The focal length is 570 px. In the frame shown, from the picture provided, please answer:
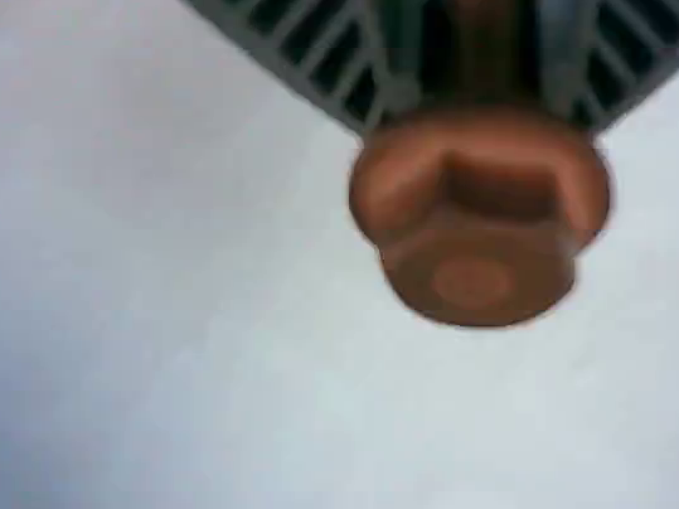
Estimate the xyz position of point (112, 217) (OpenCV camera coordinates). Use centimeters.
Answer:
(-9.3, -1.5, 23.3)

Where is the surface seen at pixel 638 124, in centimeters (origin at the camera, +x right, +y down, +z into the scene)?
(13.1, -5.7, 25.8)

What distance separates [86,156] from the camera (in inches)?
8.86

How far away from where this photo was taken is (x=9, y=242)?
0.228m

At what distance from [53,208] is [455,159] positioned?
0.668 ft

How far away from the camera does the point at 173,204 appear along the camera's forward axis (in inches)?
9.31

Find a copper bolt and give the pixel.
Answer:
(480,218)

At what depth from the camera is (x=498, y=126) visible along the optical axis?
0.232 ft

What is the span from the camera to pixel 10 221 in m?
0.226

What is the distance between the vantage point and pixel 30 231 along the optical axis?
229 millimetres

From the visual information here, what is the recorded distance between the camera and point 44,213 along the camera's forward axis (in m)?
0.228

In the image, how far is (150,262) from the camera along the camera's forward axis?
0.241 m
